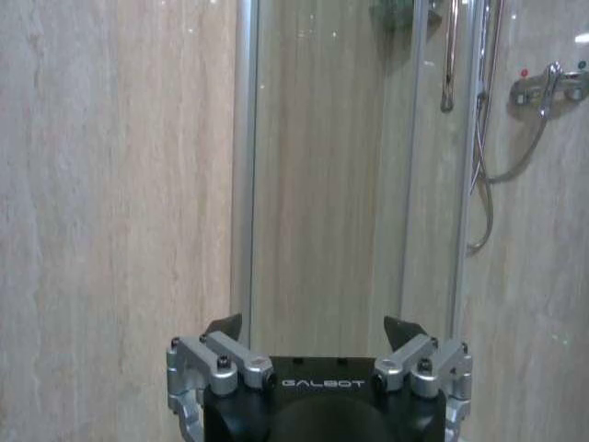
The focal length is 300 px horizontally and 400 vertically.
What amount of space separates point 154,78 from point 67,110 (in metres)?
0.13

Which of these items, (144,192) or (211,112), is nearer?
(144,192)

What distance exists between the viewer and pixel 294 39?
22.74 inches

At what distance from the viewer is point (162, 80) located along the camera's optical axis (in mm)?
509

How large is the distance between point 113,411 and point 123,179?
0.28 meters

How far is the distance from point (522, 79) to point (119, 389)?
1.24 m

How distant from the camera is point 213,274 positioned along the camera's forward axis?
624 mm

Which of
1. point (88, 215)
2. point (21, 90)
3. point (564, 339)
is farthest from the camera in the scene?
point (564, 339)

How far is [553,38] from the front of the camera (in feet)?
2.99

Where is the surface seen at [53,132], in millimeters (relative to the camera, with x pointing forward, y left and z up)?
(405, 322, 92)

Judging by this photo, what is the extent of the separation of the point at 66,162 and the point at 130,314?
0.20 metres

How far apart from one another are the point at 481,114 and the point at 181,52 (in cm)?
98.6

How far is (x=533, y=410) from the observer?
975 mm

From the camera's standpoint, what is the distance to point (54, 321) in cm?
42.4

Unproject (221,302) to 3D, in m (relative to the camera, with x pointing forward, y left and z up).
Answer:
(0.641, 0.158, -0.125)

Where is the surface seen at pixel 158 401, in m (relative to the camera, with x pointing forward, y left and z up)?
(0.551, 0.249, -0.244)

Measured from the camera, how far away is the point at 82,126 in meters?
0.43

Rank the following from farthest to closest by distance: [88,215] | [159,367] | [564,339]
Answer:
1. [564,339]
2. [159,367]
3. [88,215]

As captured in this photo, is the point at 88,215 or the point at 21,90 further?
the point at 88,215

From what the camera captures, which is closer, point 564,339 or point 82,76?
point 82,76

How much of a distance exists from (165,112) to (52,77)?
152 millimetres

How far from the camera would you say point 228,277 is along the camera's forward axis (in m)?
0.65

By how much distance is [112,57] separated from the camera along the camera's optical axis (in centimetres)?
44.9
